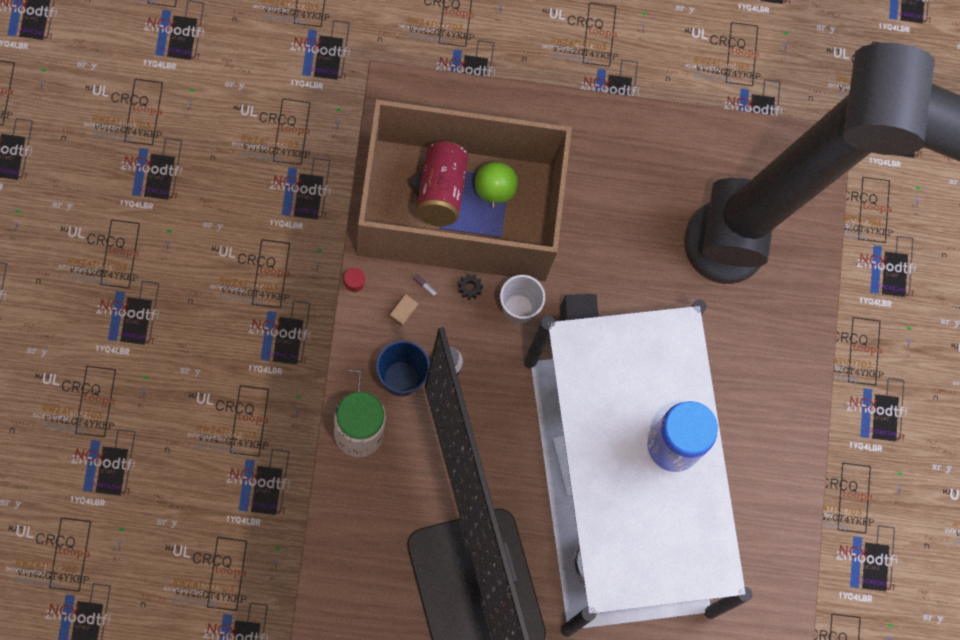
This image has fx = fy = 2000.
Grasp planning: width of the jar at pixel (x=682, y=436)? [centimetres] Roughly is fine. 7 cm
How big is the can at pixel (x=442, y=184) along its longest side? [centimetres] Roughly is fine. 13 cm
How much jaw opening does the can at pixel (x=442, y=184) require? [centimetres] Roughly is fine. 7 cm
